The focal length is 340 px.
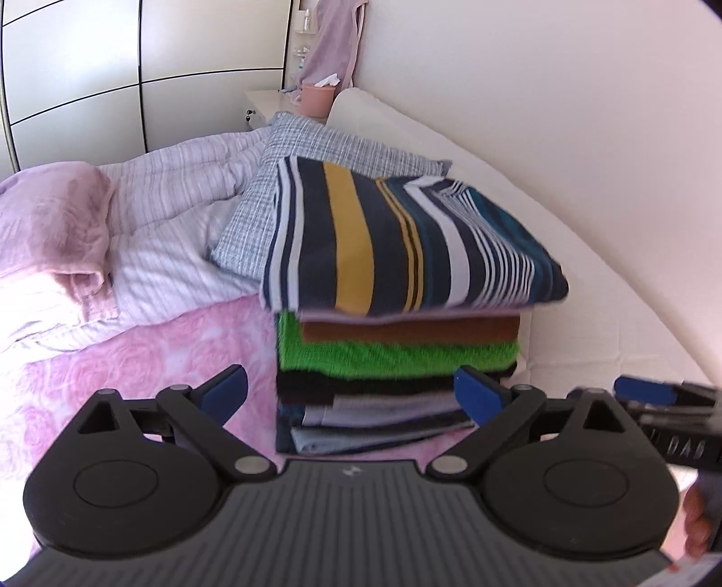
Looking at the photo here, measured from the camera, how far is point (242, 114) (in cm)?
164.1

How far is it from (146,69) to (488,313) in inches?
73.78

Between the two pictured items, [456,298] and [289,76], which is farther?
[289,76]

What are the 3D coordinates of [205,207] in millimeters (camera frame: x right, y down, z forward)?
(-353, -194, 740)

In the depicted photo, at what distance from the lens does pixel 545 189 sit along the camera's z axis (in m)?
0.660

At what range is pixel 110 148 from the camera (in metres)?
1.372

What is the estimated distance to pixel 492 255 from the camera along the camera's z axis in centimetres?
30.3

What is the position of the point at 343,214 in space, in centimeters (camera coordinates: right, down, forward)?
(-0.9, -7.1, 32.0)

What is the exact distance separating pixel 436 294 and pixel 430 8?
0.996 metres

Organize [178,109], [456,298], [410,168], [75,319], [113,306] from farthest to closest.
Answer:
[178,109] → [410,168] → [113,306] → [75,319] → [456,298]

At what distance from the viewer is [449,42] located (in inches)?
29.67

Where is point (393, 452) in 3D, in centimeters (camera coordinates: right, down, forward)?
(6.9, 27.7, 51.7)

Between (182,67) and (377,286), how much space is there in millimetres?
1780

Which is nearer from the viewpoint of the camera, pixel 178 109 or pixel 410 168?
pixel 410 168

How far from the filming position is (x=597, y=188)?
542 millimetres

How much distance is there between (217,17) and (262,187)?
4.617ft

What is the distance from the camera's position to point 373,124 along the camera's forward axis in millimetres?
946

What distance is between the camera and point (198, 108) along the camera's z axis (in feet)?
4.961

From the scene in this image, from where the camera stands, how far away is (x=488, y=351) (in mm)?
366

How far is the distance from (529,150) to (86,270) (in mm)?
956

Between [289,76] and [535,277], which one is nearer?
[535,277]

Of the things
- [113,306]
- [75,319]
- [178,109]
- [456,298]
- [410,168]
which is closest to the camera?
[456,298]

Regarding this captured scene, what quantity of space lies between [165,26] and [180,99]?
0.440 meters
